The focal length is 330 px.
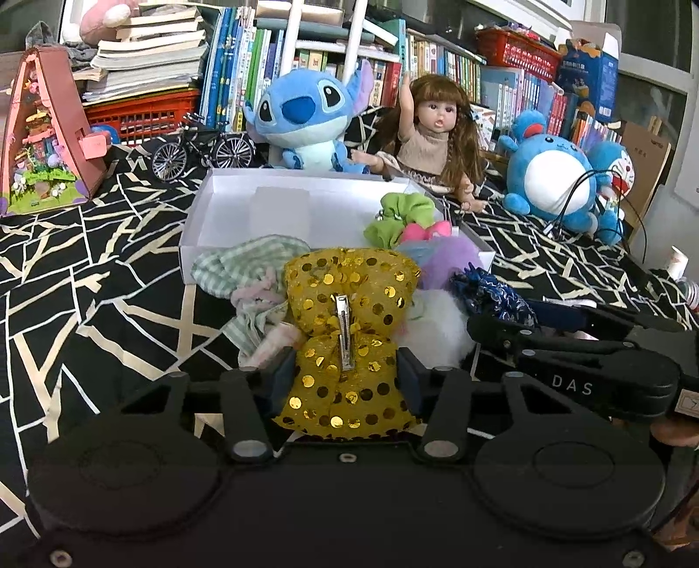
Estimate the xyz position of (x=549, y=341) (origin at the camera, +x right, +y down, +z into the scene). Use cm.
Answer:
(10.8, 3.5, 14.8)

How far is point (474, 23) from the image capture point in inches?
27.67

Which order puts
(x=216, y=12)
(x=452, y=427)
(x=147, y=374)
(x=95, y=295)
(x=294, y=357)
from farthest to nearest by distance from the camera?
(x=216, y=12), (x=95, y=295), (x=147, y=374), (x=294, y=357), (x=452, y=427)

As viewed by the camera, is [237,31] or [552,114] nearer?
[237,31]

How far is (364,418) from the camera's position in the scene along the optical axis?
133 mm

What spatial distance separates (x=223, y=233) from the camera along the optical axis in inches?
12.77

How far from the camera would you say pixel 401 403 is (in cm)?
13.4

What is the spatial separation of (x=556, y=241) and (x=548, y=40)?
733mm

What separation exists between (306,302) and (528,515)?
0.469 ft

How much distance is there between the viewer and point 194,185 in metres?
0.442

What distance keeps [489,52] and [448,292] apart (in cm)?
75.1

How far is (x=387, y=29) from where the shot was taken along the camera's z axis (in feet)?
1.734

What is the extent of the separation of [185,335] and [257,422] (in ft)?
0.551

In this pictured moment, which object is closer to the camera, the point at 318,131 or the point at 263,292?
the point at 263,292

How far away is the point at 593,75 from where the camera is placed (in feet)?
1.835

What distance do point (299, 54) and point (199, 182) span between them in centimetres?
29.9

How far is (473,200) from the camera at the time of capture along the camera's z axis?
0.539 m

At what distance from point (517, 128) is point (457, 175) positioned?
0.212 m

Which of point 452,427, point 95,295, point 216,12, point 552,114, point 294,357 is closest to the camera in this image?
point 452,427

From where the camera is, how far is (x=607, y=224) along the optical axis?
22.37 inches

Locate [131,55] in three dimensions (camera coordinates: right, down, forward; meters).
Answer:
(-0.349, -0.356, 0.347)

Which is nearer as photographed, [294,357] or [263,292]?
[294,357]

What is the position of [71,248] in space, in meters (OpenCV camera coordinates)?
(-0.296, -0.029, 0.256)
